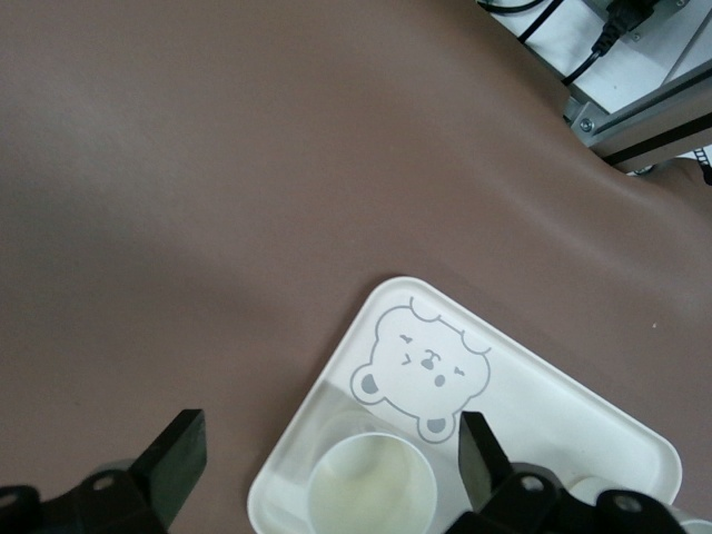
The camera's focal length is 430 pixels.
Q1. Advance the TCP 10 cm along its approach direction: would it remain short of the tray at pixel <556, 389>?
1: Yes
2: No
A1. 1

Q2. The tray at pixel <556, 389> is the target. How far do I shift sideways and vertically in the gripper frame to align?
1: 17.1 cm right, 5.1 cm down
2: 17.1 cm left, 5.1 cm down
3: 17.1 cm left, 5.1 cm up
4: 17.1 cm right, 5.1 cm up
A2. 1

